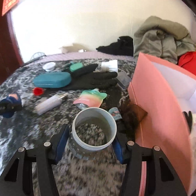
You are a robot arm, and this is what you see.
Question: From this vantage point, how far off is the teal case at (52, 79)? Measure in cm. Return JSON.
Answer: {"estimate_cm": 27.1}

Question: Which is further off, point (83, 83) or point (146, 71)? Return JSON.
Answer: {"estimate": "point (83, 83)"}

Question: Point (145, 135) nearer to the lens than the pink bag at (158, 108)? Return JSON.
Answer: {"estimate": false}

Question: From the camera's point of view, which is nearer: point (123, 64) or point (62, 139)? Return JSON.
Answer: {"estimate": "point (62, 139)"}

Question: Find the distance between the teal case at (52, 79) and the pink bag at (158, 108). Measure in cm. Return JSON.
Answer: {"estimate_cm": 29.3}

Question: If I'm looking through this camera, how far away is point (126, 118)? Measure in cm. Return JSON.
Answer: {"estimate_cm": 19.3}

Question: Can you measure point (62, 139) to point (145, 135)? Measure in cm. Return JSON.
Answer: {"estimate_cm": 13.8}

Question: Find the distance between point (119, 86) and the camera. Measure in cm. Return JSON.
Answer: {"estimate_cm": 29.9}

